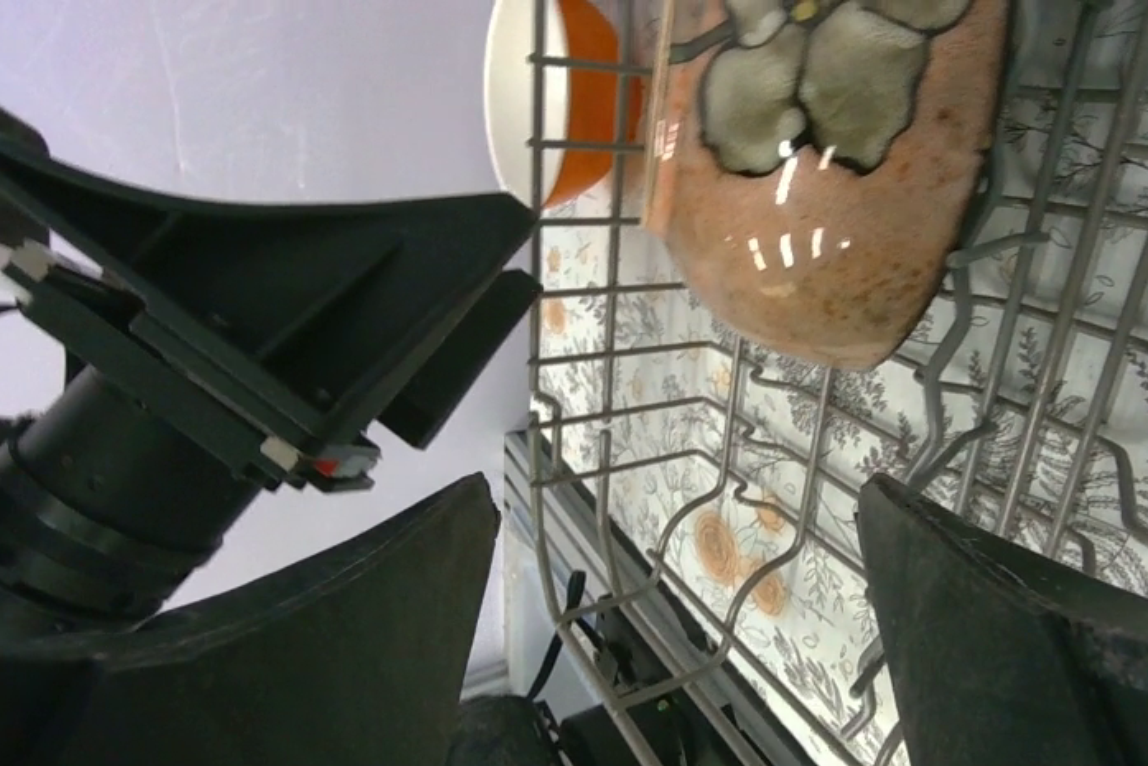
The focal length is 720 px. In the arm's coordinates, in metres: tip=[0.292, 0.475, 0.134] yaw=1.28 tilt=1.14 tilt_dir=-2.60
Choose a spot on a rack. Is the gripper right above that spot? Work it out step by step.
Rack: at (970, 457)
Where the gripper would land: (1026, 414)
Gap right in the picture ≈ -0.017 m
Gap up in the picture ≈ -0.018 m
Picture right, in the arm's axes = (cos(yaw), sin(yaw)) = (cos(1.28), sin(1.28)) = (0.287, 0.958)
Picture up, in the arm's axes = (-sin(yaw), cos(yaw)) = (-0.958, 0.287)
Move = gap right × picture right + gap up × picture up = -0.017 × (0.287, 0.958) + (-0.018) × (-0.958, 0.287) = (0.012, -0.021) m
New position = tip + move = (0.292, 0.475) + (0.012, -0.021) = (0.304, 0.454) m
Length of the move = √(0.012² + (-0.021)²) = 0.024 m
Lined up (within 0.02 m)? 0.024 ≥ 0.02, so no
